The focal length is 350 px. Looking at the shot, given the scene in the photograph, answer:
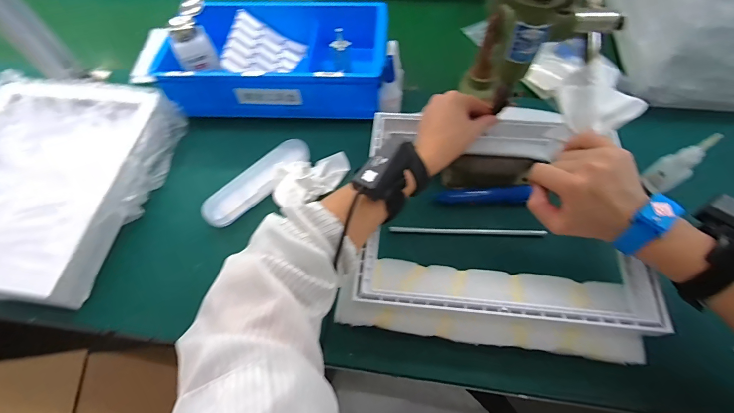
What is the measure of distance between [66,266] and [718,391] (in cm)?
71.9

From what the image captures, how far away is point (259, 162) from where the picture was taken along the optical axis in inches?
20.88

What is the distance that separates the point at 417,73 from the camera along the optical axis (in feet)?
3.321

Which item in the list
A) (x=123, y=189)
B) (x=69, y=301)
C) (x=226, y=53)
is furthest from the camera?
(x=226, y=53)

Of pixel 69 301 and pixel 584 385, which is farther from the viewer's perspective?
pixel 69 301

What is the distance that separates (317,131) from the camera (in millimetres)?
601

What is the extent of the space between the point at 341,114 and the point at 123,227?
0.367 meters

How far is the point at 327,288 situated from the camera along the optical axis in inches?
12.76

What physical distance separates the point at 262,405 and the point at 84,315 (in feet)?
1.275

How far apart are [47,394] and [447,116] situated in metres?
0.816

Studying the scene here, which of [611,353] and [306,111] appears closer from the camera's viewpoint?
[611,353]

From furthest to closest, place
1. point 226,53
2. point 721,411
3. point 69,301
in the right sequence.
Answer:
point 226,53 → point 69,301 → point 721,411

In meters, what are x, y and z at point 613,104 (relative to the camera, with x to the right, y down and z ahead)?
(0.261, -0.107, 0.371)

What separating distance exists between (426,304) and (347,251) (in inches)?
4.26

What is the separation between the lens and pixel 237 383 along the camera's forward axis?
24.0 centimetres

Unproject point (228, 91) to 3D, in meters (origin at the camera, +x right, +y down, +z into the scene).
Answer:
(-0.213, -0.178, 0.540)

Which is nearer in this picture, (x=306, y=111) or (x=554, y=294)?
(x=554, y=294)

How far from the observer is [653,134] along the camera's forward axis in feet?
2.124

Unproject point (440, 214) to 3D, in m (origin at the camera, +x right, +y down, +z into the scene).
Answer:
(0.105, 0.011, 0.498)

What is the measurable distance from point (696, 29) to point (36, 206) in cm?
88.2

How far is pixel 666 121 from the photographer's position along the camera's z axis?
619 mm

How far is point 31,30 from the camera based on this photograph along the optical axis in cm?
55.4

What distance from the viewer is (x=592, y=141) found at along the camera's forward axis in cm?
36.7
